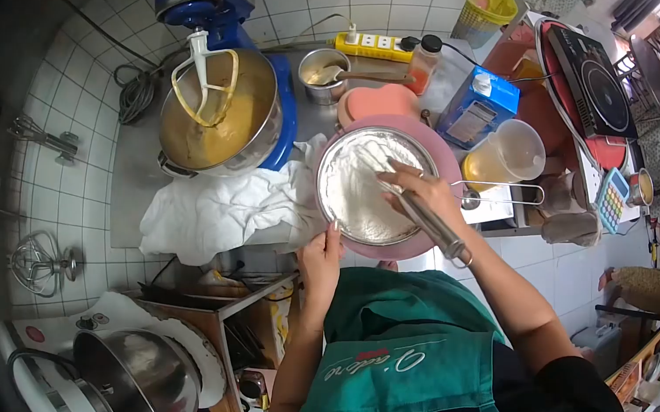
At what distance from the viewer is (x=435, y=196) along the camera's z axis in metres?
0.307

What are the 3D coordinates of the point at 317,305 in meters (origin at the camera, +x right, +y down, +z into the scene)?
(-0.021, 0.146, 0.377)

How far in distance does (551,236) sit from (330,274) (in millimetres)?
630

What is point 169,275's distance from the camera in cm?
87.6

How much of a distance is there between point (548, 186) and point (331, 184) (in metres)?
0.784

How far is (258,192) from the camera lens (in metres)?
0.533

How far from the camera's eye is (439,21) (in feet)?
1.792

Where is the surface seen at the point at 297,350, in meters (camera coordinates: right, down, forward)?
(-0.054, 0.212, 0.354)

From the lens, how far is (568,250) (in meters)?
1.047

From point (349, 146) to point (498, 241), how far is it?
1146 millimetres

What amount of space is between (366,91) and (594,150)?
24.86 inches

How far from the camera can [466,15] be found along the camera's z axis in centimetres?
104.0

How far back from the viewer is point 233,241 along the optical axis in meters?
0.542

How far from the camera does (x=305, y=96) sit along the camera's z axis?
576 millimetres

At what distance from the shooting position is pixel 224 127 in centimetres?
49.5

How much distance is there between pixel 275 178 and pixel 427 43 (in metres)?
0.395

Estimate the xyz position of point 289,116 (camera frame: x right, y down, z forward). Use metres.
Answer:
(-0.091, -0.192, 0.558)

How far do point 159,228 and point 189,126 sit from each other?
246mm
